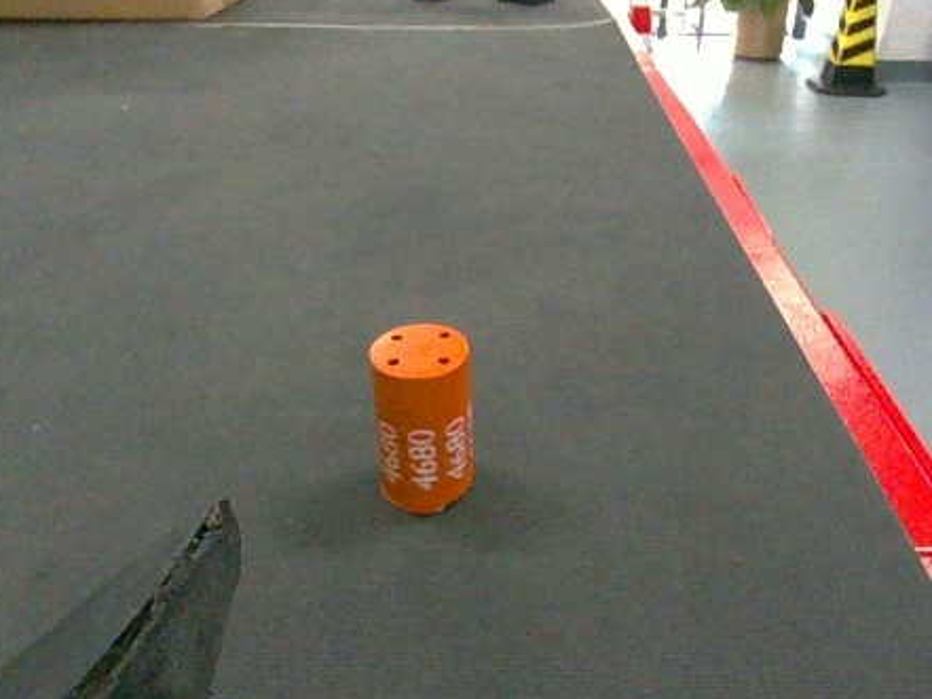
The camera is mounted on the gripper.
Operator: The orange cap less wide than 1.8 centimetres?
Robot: No.
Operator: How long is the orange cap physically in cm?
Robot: 9.0 centimetres.
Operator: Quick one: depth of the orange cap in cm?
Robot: 37.8 centimetres.
